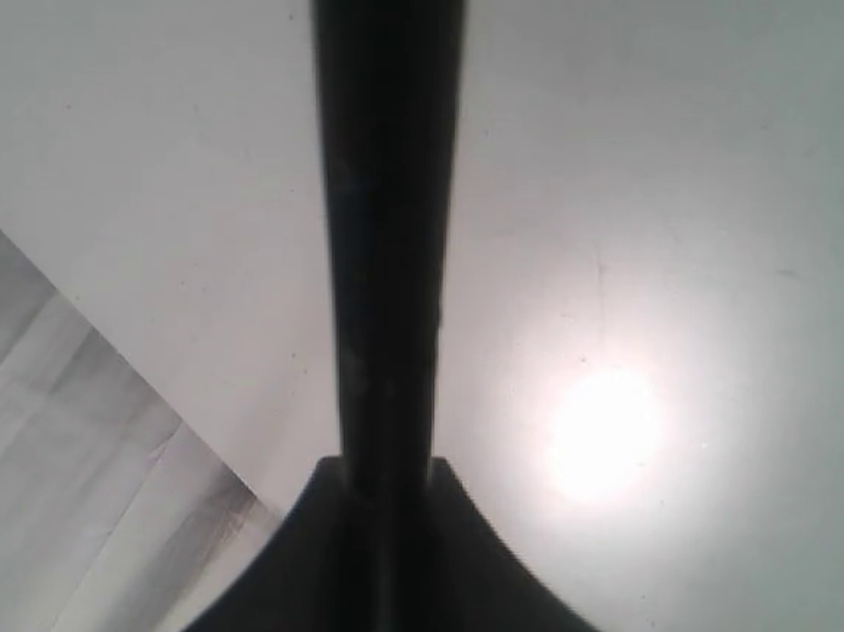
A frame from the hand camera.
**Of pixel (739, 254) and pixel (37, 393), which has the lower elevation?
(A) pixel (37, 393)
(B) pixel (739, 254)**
(B)

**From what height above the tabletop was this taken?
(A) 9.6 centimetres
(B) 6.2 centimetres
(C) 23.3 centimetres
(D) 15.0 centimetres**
(A)

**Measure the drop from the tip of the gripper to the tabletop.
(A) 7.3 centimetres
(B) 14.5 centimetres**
(A)

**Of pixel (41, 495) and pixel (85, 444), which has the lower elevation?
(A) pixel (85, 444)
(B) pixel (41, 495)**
(A)

